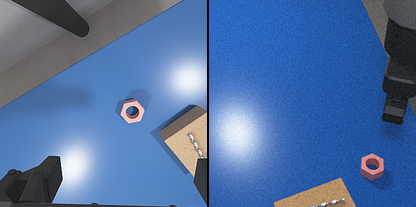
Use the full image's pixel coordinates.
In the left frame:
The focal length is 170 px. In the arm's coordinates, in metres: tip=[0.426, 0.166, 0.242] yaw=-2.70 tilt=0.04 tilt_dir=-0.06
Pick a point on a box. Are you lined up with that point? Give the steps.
Box: pixel (204, 139)
Going straight down, the gripper lands at: (126, 106)
Error right in the picture ~ 0.134 m
Error up in the picture ~ -0.051 m
Picture right, in the arm's axes = (cos(yaw), sin(yaw)) = (cos(-2.70), sin(-2.70)) = (-0.904, -0.427)
Picture up, in the arm's axes = (-sin(yaw), cos(yaw)) = (0.427, -0.904)
Move = error right * picture right + error up * picture up = 0.134 * (-0.904, -0.427) + (-0.051) * (0.427, -0.904) = (-0.143, -0.011) m
Goal = tip + move = (0.426, 0.166) + (-0.143, -0.011) = (0.283, 0.155) m
Length of the move = sqrt((-0.143)**2 + (-0.011)**2) = 0.143 m
Lined up (within 0.02 m)? 0.143 >= 0.02, so no
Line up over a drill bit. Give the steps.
Drill bit: pixel (196, 145)
Going straight down, the gripper lands at: (126, 106)
Error right in the picture ~ 0.119 m
Error up in the picture ~ -0.061 m
Picture right, in the arm's axes = (cos(yaw), sin(yaw)) = (cos(-2.70), sin(-2.70)) = (-0.904, -0.427)
Picture up, in the arm's axes = (-sin(yaw), cos(yaw)) = (0.427, -0.904)
Move = error right * picture right + error up * picture up = 0.119 * (-0.904, -0.427) + (-0.061) * (0.427, -0.904) = (-0.134, 0.004) m
Goal = tip + move = (0.426, 0.166) + (-0.134, 0.004) = (0.292, 0.170) m
Length of the move = sqrt((-0.134)**2 + 0.004**2) = 0.134 m
Already lined up (within 0.02 m)? 0.134 >= 0.02, so no
